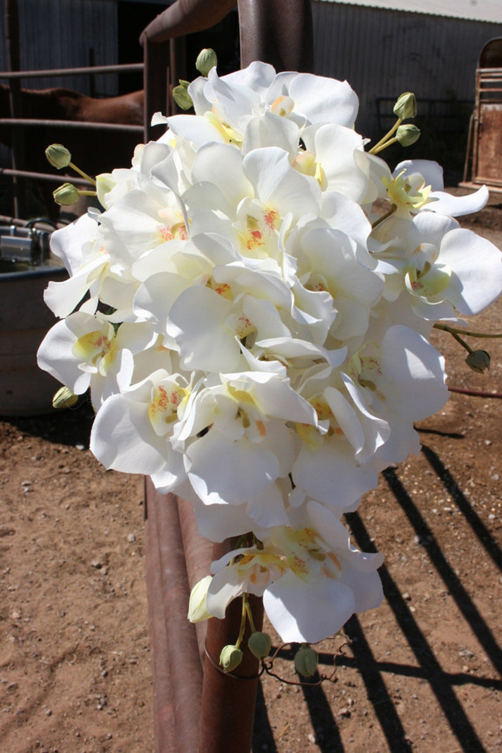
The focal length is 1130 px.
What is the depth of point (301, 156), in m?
0.60
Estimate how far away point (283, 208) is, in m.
0.57
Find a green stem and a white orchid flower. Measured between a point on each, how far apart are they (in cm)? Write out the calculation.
Green stem: pixel (242, 621), depth ≈ 63.6 cm
White orchid flower: pixel (300, 578), depth ≈ 59.6 cm
Gap across the image ≈ 4.4 cm
Depth gap = 63.6 - 59.6 = 4.0 cm
Straight-line distance = √(gap across the image² + depth gap²) = √(4.4² + 4.0²) = 5.9 cm
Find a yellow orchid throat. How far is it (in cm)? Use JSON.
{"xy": [408, 190], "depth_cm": 62.3}
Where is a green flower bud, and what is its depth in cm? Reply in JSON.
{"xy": [200, 601], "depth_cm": 65.7}
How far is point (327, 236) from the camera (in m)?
0.56
